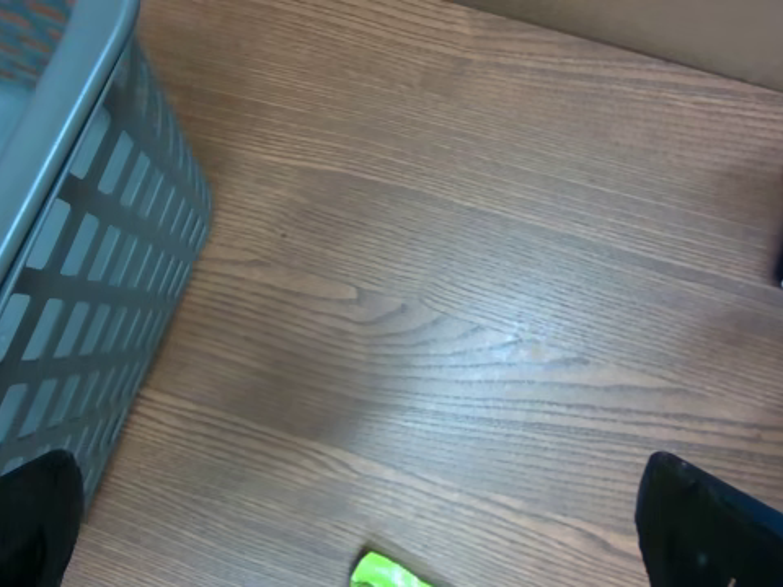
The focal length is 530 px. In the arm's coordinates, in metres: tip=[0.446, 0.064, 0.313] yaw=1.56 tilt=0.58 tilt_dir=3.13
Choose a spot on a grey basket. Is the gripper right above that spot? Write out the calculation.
Grey basket: at (20, 198)
Going straight down, the gripper lands at: (348, 387)
Error right in the image ≈ -0.095 m
Error up in the image ≈ 0.066 m
Image right, in the arm's axes = (cos(yaw), sin(yaw)) = (cos(1.56), sin(1.56)) = (0.011, 1.000)
Image up, in the arm's axes = (-sin(yaw), cos(yaw)) = (-1.000, 0.011)
Move = error right · image right + error up · image up = -0.095 · (0.011, 1.000) + 0.066 · (-1.000, 0.011) = (-0.067, -0.094) m
Target = tip + move = (0.446, 0.064) + (-0.067, -0.094) = (0.379, -0.030) m
Length of the move = √((-0.067)² + (-0.094)²) = 0.115 m
Lined up (within 0.02 m)? 0.115 ≥ 0.02, so no
